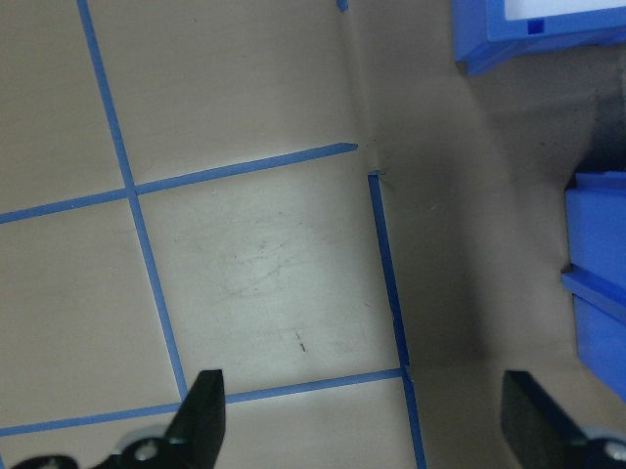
the depth at point [35, 66]? About 17.3 inches.
Let me know the depth of point [499, 239]. About 17.3 inches.
Judge whether point [345, 287] lies more than 30 inches away from the camera. No.
How far off is point [96, 155] from whoever took this picture? About 17.8 inches.
Say the depth of point [37, 266]. About 18.7 inches.
If I'm looking through this camera, how far away is point [150, 329]? About 18.9 inches.
Taking depth into account, what's the distance between point [37, 266] and point [96, 155]? About 5.4 inches.
What's the camera's distance to point [52, 119]? About 17.6 inches.
